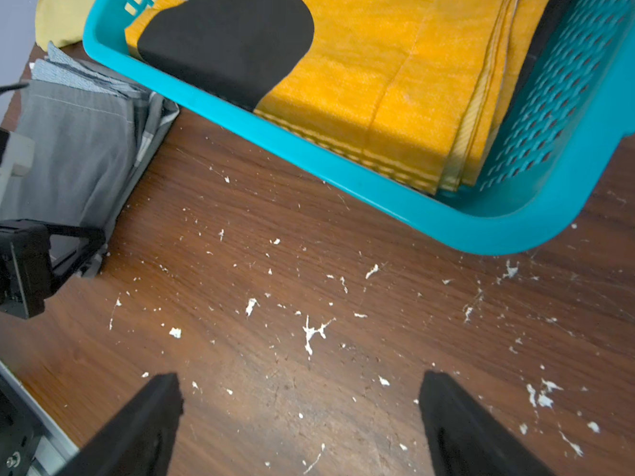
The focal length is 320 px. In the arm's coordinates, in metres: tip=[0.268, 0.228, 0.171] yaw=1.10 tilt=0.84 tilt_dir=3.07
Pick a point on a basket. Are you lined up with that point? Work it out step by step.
Basket: at (614, 48)
Going straight down, the gripper lands at: (364, 348)
Offset right in the picture ≈ 0.122 m
Offset up in the picture ≈ 0.116 m
Picture right, in the arm's axes = (cos(yaw), sin(yaw)) = (cos(1.10), sin(1.10)) = (0.454, 0.891)
Picture up, in the arm's axes = (-sin(yaw), cos(yaw)) = (-0.891, 0.454)
Move = offset right · picture right + offset up · picture up = 0.122 · (0.454, 0.891) + 0.116 · (-0.891, 0.454) = (-0.048, 0.161) m
New position = tip + move = (0.268, 0.228) + (-0.048, 0.161) = (0.220, 0.389) m
Distance to move = √((-0.048)² + 0.161²) = 0.168 m
Lined up (within 0.02 m)? 0.168 ≥ 0.02, so no
